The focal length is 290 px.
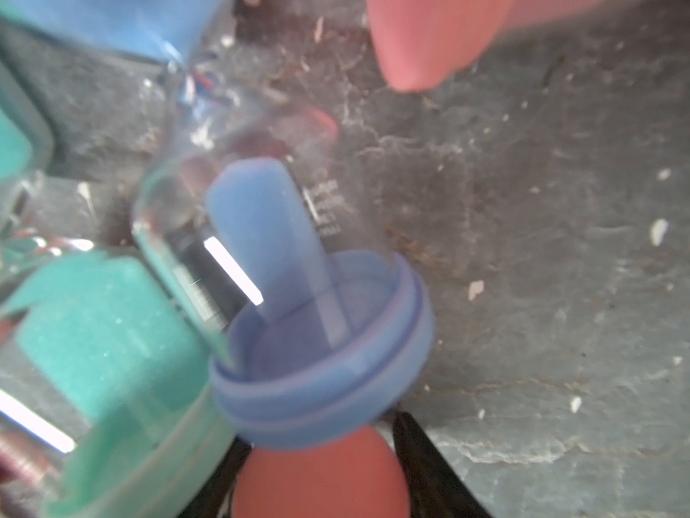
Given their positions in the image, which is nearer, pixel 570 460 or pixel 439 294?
pixel 439 294

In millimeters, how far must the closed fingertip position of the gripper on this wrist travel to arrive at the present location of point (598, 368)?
90

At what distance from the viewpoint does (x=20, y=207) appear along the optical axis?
0.214ft

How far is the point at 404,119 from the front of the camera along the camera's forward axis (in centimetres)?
6.9

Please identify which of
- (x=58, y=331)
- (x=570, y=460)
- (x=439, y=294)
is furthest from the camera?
(x=570, y=460)

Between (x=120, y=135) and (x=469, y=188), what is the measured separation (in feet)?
0.276

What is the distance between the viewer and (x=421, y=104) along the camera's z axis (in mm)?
68

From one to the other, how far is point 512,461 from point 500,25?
129 millimetres

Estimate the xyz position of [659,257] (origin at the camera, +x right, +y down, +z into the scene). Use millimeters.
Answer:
(89, 0, 88)

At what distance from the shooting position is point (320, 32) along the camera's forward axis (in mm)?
61

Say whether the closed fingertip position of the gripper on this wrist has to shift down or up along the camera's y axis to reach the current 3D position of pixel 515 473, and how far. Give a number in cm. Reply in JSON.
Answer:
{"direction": "down", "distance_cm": 2.5}

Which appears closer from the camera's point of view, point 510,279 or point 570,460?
point 510,279

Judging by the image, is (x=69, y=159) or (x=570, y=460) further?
(x=570, y=460)

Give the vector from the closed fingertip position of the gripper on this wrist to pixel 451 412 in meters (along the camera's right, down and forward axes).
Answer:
(0.041, -0.002, 0.006)

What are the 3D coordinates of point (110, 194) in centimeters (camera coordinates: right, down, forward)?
(-5.7, -1.4, 6.7)

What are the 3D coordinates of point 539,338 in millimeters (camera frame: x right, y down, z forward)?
(60, 23, 94)

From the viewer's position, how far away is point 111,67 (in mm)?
59

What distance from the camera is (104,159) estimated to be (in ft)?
0.210

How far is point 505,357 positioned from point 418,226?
52 millimetres

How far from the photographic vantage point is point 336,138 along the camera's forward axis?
6.7cm

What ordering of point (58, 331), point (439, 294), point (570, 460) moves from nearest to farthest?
point (58, 331)
point (439, 294)
point (570, 460)

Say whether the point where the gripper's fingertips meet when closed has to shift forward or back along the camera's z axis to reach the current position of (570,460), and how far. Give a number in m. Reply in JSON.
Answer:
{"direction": "forward", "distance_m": 0.020}

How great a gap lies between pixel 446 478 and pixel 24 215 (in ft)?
0.379

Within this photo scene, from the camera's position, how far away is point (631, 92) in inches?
2.84

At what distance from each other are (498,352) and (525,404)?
0.025 m

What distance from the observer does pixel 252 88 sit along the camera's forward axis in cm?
6.3

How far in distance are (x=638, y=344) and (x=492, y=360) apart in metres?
0.047
